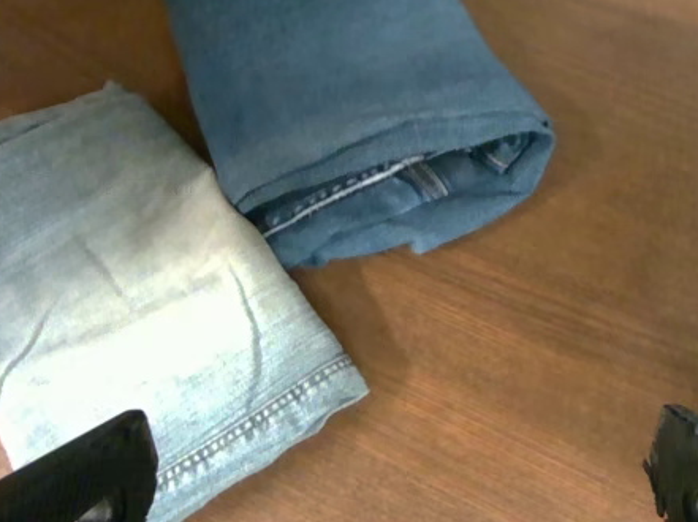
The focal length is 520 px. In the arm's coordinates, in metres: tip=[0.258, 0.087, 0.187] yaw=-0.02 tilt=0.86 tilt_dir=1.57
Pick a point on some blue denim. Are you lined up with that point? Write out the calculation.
Blue denim: pixel (380, 139)
Where the gripper would land if it went straight down: (412, 458)
Error right in the picture ~ -0.017 m
Error up in the picture ~ 0.162 m
Picture right, in the arm's axes = (cos(yaw), sin(yaw)) = (cos(-0.02), sin(-0.02)) = (1.000, -0.020)
Picture up, in the arm's axes = (-sin(yaw), cos(yaw)) = (0.020, 1.000)
Move = error right * picture right + error up * picture up = -0.017 * (1.000, -0.020) + 0.162 * (0.020, 1.000) = (-0.014, 0.162) m
Target = tip + move = (0.258, 0.087) + (-0.014, 0.162) = (0.244, 0.249) m
Distance to move = sqrt((-0.014)**2 + 0.162**2) = 0.163 m
Lined up (within 0.02 m)? 0.163 >= 0.02, so no
